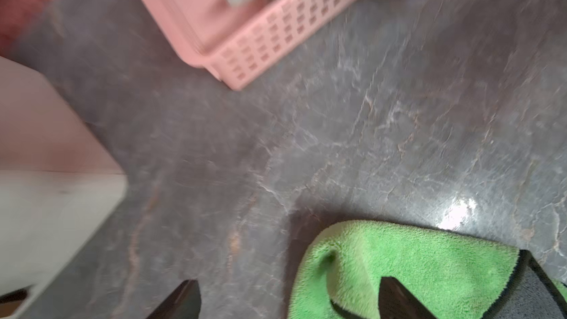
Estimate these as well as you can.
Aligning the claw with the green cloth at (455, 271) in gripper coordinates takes 5.9 in to the right and 3.5 in down.
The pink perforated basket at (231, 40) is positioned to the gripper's left.
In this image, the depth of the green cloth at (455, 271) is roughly 8.1 in.
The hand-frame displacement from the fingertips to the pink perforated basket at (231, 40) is 1.7 in to the left, 3.4 in up and 5.0 in forward.
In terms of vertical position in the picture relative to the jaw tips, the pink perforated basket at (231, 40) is further up.
